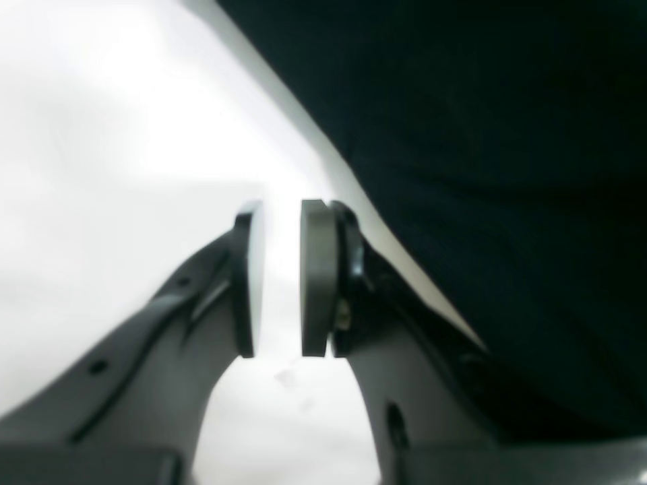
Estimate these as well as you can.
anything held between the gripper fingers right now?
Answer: no, nothing between them
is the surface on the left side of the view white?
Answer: yes, it's white
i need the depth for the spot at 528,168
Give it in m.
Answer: 0.154
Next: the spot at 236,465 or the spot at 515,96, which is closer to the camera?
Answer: spot at 515,96
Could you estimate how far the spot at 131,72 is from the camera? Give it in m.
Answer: 0.149
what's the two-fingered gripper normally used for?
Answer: grasping and picking things up
